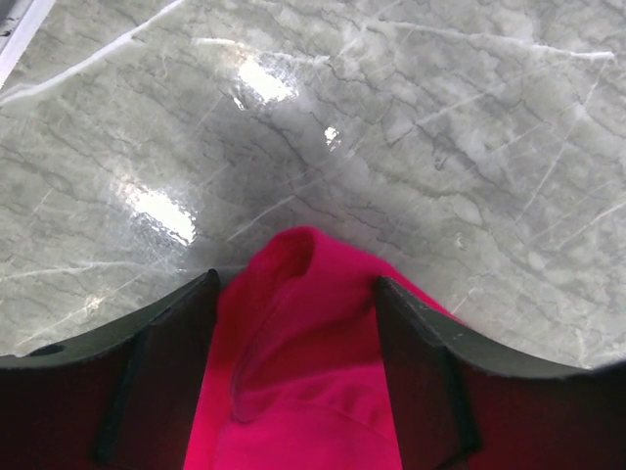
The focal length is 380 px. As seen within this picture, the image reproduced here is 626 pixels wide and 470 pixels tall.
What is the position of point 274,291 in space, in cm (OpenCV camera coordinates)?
(-1.3, 1.9, 13.8)

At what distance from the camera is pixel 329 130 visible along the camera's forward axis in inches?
5.57

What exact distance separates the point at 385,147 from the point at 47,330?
0.504ft

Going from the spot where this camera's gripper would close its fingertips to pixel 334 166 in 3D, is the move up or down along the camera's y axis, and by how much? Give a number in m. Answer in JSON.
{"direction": "up", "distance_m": 0.044}

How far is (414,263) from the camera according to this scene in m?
0.158

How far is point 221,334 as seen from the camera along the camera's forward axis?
0.147 m

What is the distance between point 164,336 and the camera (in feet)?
0.317

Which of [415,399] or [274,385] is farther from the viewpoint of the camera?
[274,385]

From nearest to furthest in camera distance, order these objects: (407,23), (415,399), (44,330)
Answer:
(415,399) < (407,23) < (44,330)

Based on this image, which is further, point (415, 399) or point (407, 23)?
point (407, 23)

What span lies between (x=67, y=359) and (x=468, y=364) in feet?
0.227

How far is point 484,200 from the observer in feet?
0.501

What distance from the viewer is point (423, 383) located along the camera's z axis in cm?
8.7

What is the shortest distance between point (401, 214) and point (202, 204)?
77 mm

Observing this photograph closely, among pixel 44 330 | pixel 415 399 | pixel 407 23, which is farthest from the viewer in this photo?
pixel 44 330

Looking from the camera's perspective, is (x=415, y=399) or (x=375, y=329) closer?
(x=415, y=399)

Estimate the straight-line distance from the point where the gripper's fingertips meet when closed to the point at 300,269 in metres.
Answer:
0.013

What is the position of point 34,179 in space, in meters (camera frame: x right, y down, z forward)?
(-0.101, -0.021, 0.138)

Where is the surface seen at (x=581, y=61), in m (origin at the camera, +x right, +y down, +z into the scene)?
(0.100, -0.066, 0.141)

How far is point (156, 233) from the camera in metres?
0.147

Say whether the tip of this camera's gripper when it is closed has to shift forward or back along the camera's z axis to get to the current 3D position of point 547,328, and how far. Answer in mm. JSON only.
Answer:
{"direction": "forward", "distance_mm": 21}

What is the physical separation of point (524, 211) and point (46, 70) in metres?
0.185

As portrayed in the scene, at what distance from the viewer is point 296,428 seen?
15.7 cm

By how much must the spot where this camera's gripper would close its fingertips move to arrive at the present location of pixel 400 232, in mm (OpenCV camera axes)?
(42, -20, 5)

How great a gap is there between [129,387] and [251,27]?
117 millimetres

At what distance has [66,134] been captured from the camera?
13.5 centimetres

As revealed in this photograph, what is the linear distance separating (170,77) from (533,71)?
0.434 ft
